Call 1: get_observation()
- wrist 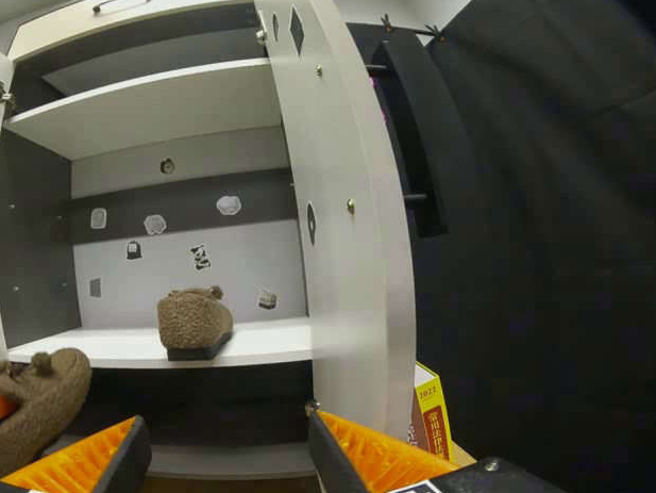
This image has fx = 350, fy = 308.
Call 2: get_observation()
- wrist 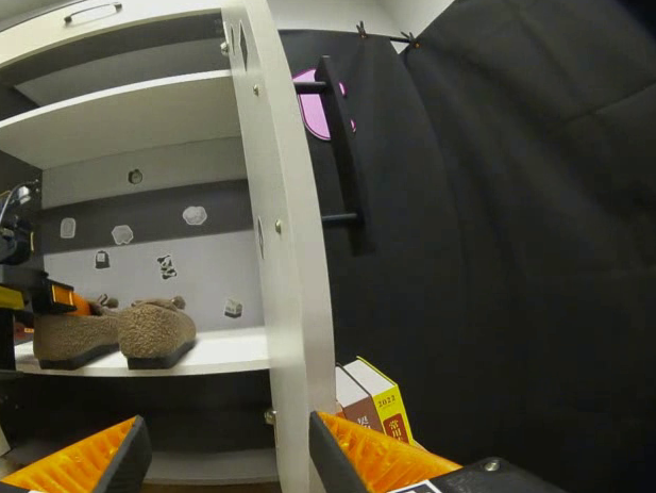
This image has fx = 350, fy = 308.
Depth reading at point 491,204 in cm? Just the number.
80.2
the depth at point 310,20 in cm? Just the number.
127.6
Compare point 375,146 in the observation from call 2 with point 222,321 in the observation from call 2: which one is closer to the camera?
point 222,321 in the observation from call 2
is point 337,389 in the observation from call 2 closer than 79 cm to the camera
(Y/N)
Y.
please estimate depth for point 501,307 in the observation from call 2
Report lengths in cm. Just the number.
79.1
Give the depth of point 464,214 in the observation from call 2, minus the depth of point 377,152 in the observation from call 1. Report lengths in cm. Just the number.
72.5
